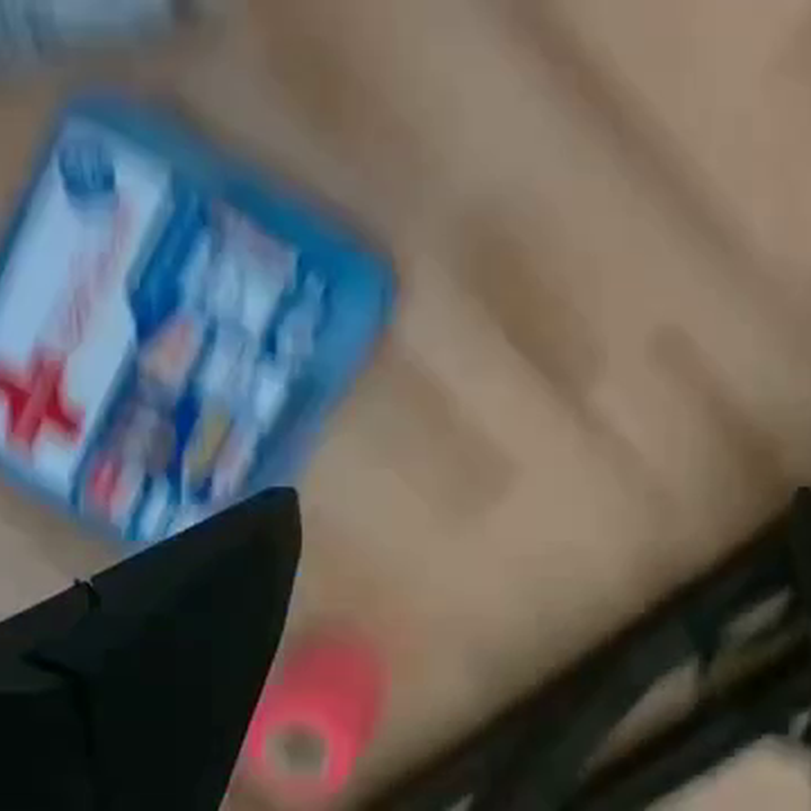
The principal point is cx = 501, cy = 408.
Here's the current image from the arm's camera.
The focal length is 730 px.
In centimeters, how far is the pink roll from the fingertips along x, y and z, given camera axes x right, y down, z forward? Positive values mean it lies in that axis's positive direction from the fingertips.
(-9.2, 11.7, 21.4)

